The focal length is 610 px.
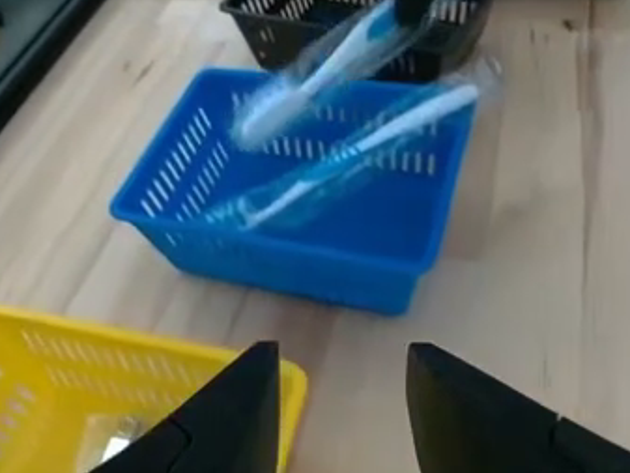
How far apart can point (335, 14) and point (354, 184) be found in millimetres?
195

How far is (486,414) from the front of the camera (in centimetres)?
7.5

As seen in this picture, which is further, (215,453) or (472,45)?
(472,45)

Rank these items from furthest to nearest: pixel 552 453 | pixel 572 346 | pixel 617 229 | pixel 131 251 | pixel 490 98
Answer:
pixel 490 98 → pixel 131 251 → pixel 617 229 → pixel 572 346 → pixel 552 453

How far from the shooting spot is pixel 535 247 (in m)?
0.309

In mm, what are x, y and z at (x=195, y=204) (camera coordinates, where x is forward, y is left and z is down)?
(341, 68, -18)

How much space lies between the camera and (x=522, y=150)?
354 mm

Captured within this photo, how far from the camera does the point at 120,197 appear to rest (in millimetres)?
288

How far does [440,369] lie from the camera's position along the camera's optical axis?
0.091 metres

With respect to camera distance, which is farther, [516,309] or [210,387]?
[516,309]

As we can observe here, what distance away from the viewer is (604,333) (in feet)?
0.902

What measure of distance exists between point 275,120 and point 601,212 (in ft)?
0.574

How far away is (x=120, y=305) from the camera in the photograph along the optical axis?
1.044 ft

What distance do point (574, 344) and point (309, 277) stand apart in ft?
0.403

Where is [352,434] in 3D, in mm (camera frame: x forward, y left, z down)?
(258, -16, 86)

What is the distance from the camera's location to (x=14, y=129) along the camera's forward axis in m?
0.430

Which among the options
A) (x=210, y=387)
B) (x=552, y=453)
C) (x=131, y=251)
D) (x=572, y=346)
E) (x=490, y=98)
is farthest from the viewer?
(x=490, y=98)

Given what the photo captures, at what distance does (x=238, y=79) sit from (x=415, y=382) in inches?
10.66

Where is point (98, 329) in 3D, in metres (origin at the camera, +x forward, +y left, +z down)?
(0.241, 0.088, 0.038)

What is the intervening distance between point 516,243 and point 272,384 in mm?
246

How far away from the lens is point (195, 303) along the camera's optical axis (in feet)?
1.026

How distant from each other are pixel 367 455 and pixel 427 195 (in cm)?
14.7
